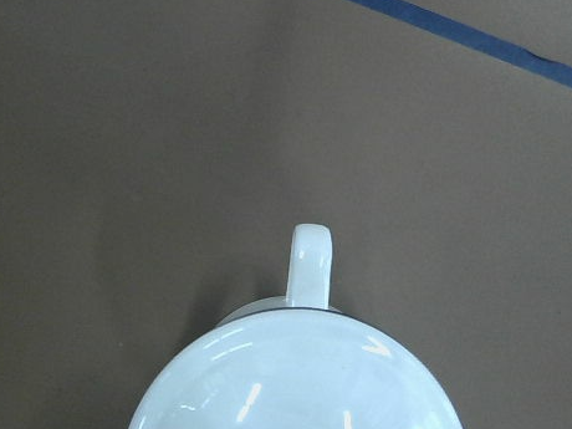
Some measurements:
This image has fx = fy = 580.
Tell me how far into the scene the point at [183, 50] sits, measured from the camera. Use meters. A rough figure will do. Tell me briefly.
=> It's roughly 0.29 m from the lens.
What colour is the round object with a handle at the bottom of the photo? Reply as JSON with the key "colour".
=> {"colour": "white"}
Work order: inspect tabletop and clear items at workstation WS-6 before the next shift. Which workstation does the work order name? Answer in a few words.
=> Workstation WS-6
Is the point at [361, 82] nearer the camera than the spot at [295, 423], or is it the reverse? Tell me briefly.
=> I'd say the spot at [295, 423].
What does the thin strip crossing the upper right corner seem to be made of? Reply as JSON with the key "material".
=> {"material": "adhesive tape"}
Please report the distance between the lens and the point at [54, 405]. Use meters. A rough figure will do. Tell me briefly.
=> About 0.29 m.
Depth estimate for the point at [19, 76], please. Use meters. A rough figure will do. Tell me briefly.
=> That's 0.29 m.
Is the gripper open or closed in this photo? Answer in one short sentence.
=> No gripper fingers are in view, so it can't be told.
